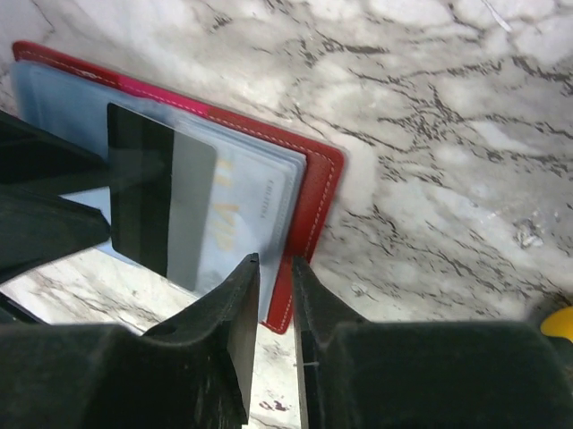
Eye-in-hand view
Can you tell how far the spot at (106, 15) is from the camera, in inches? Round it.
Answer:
5 in
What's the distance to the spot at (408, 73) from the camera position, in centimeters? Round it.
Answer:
11 cm
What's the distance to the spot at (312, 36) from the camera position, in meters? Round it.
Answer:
0.12 m
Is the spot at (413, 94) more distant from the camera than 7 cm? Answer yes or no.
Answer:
Yes
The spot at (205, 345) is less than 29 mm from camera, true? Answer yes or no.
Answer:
No
